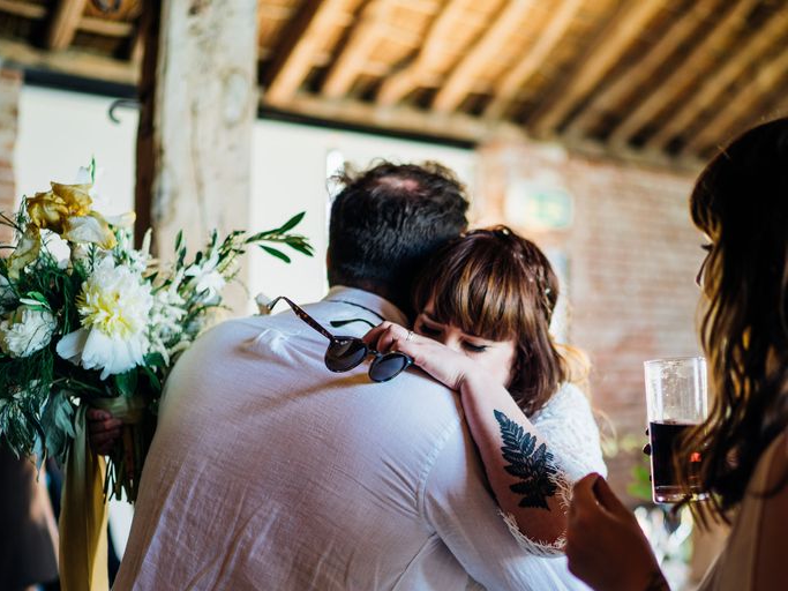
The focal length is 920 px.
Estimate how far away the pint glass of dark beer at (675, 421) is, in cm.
130.1
